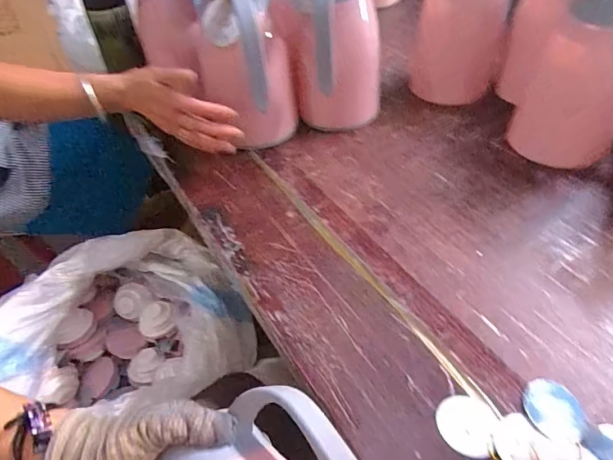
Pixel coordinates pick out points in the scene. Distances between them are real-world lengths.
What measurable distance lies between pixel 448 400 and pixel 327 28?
505 millimetres

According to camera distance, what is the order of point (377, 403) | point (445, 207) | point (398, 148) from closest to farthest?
point (377, 403) → point (445, 207) → point (398, 148)

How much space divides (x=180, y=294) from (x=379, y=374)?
516mm

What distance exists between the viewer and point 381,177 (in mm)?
620

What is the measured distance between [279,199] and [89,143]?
1.911ft

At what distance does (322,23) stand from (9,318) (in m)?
0.67

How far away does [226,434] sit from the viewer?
0.997 ft

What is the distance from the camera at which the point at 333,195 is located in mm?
596

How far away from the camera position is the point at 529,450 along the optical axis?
0.34 m

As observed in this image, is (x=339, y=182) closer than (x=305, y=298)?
No

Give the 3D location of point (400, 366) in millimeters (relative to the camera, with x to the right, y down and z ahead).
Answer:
(95, 137, 412)

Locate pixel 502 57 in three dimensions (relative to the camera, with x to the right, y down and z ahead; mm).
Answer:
(344, -300, 753)

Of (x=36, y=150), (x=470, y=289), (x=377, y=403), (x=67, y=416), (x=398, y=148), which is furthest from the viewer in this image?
(x=36, y=150)

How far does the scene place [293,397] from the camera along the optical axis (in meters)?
0.30

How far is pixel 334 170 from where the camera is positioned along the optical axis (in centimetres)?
63.4

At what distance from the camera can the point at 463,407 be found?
0.38 meters

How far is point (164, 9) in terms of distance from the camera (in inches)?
31.10

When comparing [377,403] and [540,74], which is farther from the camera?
[540,74]

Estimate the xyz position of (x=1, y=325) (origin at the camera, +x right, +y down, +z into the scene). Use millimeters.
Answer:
(-486, 155, 675)

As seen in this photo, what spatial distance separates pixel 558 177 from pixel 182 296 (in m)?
0.66

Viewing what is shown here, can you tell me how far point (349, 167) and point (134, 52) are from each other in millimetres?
506

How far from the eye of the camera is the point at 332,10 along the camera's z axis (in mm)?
597

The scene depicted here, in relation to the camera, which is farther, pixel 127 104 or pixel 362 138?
pixel 362 138
